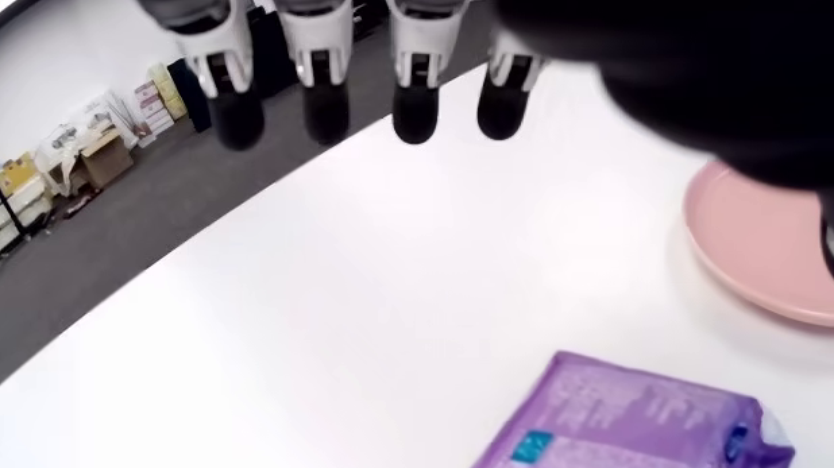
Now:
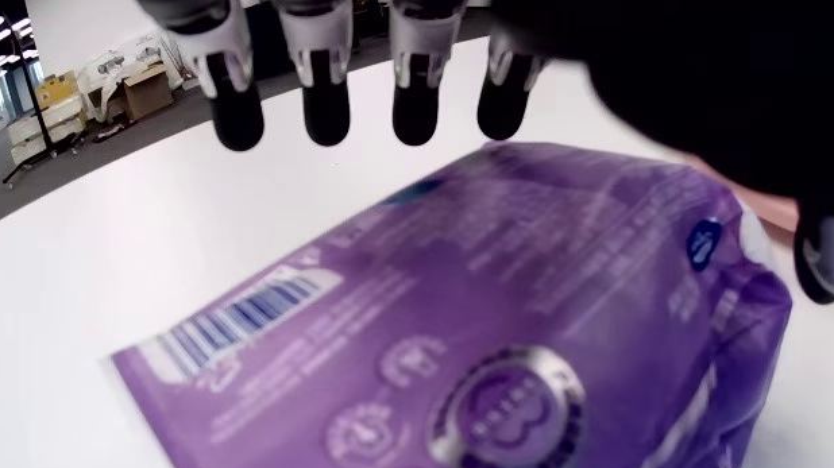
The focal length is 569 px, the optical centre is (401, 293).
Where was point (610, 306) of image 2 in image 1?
out of view
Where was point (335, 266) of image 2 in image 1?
out of view
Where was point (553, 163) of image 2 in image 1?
[633, 416]
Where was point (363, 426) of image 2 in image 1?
out of view
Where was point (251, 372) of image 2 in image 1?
out of view
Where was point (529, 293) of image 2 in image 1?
out of view
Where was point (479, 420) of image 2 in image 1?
out of view
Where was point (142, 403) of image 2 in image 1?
out of view
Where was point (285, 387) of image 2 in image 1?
out of view
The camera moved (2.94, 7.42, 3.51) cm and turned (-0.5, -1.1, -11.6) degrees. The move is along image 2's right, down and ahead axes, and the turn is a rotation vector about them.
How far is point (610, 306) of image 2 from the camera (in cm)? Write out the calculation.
In image 1: out of view, so can't triangulate
Depth ≈ 7.5 cm
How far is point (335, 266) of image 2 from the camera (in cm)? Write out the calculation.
In image 1: out of view, so can't triangulate
Depth ≈ 10.3 cm
